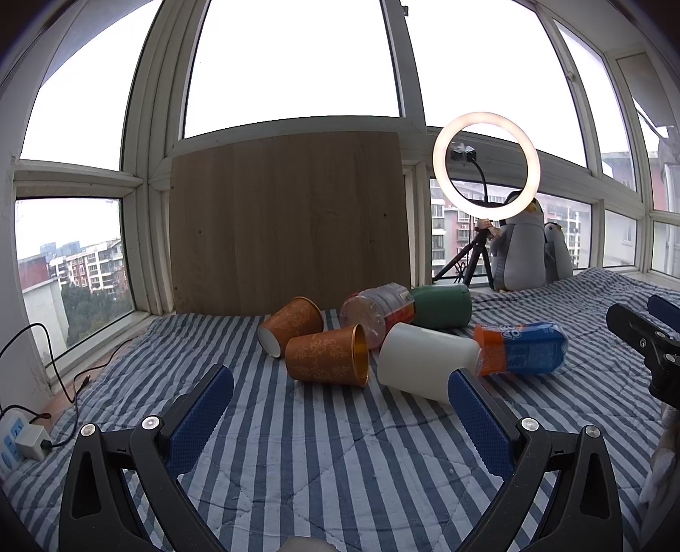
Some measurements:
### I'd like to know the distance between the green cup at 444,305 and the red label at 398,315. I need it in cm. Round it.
roughly 10 cm

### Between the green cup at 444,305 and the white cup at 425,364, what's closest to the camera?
the white cup

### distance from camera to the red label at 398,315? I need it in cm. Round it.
roughly 36 cm

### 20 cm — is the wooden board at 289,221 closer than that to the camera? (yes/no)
no

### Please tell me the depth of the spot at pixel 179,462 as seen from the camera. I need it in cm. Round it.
roughly 6 cm

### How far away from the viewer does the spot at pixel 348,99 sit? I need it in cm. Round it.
roughly 54 cm

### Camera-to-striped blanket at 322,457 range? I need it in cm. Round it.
roughly 19 cm

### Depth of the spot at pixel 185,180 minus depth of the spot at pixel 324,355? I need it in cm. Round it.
roughly 23 cm

